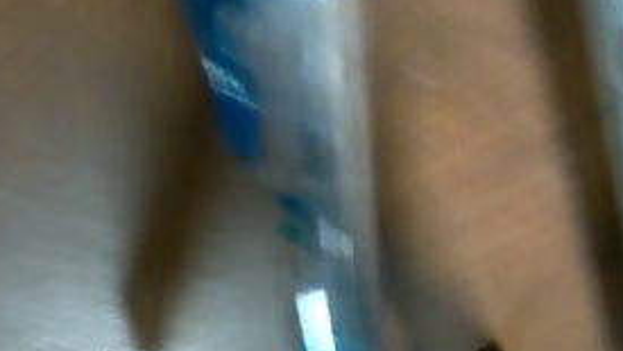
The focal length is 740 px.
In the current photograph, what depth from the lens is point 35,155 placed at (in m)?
0.084

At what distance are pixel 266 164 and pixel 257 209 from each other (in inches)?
0.46

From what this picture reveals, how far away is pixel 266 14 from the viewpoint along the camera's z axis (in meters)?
0.064

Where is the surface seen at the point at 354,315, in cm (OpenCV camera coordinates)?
(0.5, 1.6, 8.3)

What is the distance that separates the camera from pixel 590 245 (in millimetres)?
83

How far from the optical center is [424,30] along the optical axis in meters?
0.070

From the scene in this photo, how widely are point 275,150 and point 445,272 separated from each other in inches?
1.10

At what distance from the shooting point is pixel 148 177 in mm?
84

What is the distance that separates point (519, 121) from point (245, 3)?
1.20 inches

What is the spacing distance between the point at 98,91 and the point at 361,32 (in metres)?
0.029

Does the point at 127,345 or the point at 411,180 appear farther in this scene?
the point at 127,345

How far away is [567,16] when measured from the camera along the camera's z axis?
0.068m

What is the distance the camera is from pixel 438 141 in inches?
3.04

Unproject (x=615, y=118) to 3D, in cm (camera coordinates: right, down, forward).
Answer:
(2.8, -0.5, 6.8)

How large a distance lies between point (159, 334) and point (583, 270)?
0.177 feet

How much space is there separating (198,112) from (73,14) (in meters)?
0.016

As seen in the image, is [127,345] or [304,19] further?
[127,345]

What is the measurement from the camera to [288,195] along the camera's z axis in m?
0.075

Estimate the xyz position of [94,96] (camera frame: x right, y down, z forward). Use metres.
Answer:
(-0.024, -0.009, 0.079)

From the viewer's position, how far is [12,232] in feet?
0.301

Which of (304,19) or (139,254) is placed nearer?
(304,19)
